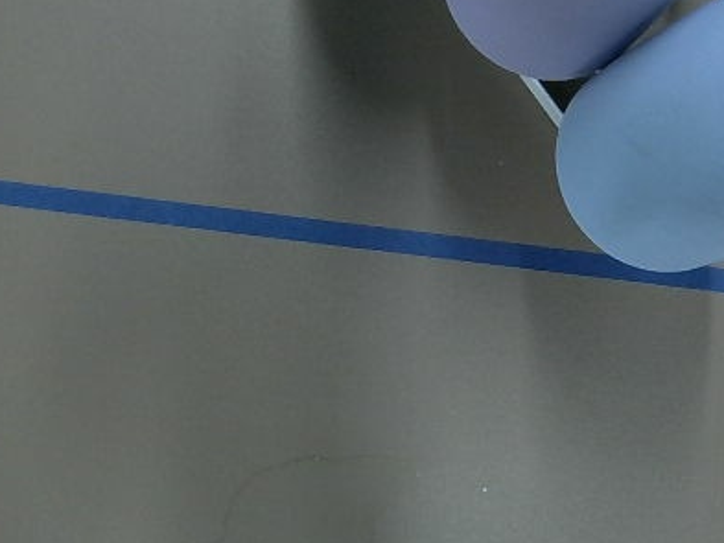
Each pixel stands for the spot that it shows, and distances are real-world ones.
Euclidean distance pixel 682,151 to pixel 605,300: 140 mm
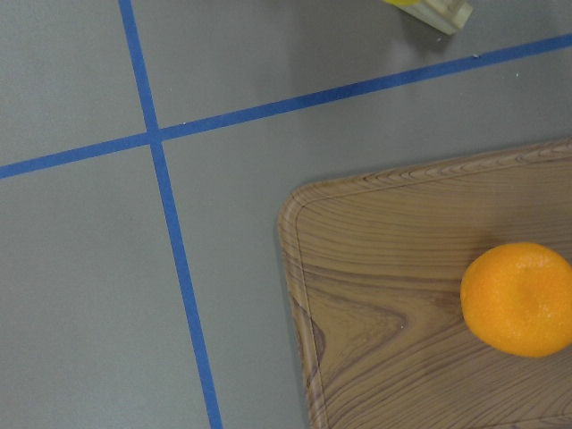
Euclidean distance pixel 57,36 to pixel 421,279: 355 mm
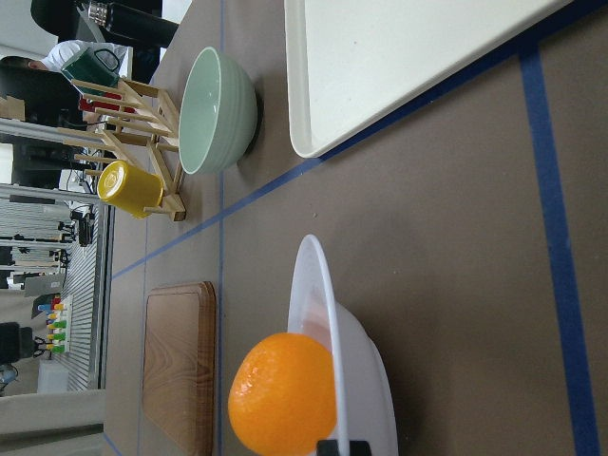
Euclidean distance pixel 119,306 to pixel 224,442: 694 mm
